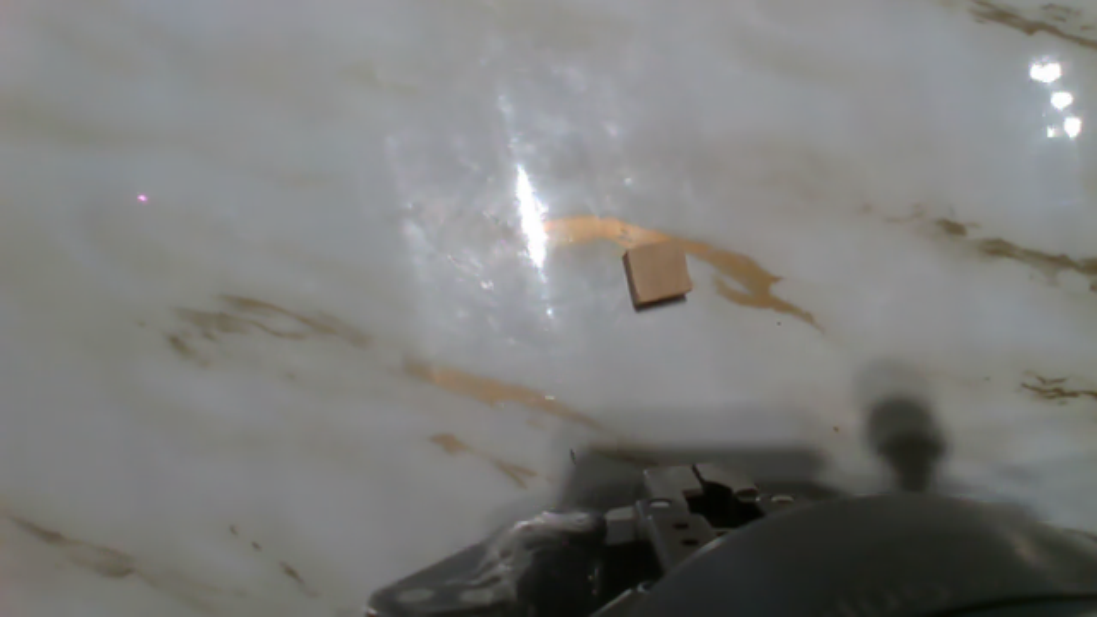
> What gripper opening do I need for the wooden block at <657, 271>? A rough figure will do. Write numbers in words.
Two centimetres.
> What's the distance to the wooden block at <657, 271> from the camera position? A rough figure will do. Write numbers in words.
Twenty-eight centimetres.
